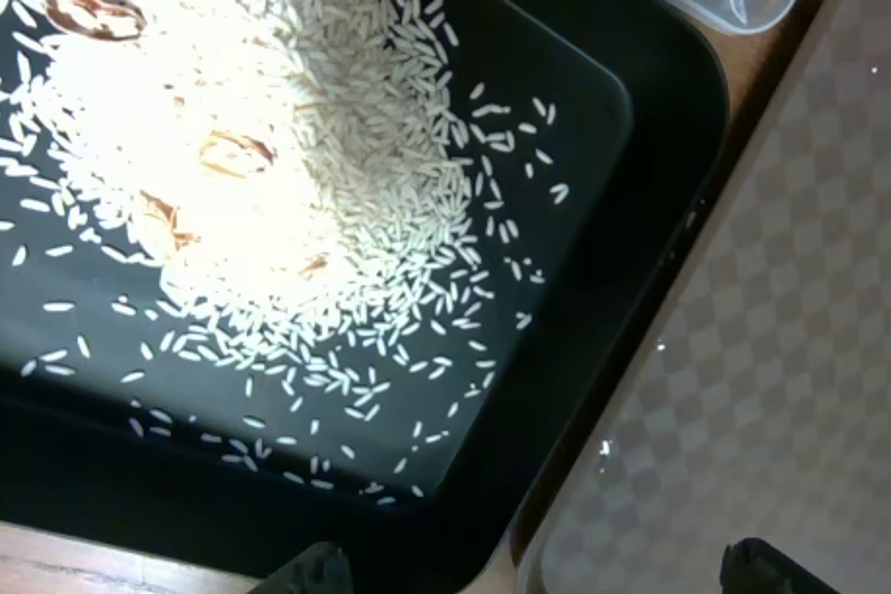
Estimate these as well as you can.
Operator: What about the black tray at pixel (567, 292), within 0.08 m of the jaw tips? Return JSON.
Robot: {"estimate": false}
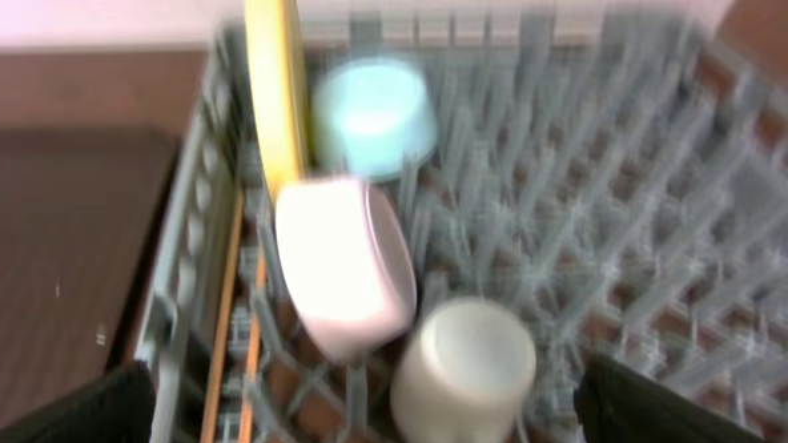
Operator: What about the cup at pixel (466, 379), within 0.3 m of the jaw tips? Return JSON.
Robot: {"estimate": true}
